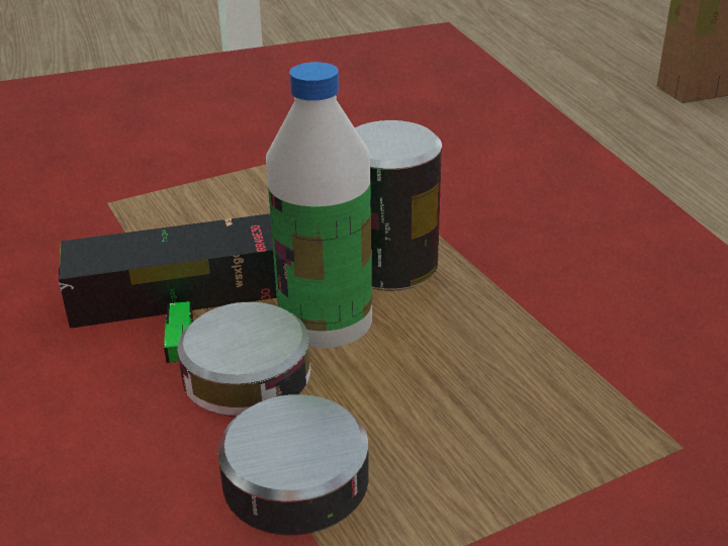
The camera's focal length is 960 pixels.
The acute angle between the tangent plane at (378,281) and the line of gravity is 0 deg.
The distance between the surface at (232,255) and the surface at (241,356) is 10.8 cm.
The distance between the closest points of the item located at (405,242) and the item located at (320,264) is 1.3 cm.
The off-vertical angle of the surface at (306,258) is 0 deg.
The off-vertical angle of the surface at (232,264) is 0 deg.
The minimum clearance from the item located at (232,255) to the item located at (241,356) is 4.4 cm.
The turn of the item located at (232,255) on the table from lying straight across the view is 13 deg.
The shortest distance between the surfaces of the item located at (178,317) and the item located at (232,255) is 0.7 cm.
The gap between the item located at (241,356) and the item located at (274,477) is 1.9 cm.
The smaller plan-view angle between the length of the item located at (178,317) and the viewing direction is 7 deg.
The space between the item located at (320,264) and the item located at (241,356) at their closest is 0.6 cm.
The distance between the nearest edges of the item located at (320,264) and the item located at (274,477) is 8.5 cm.
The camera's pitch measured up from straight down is 56 deg.
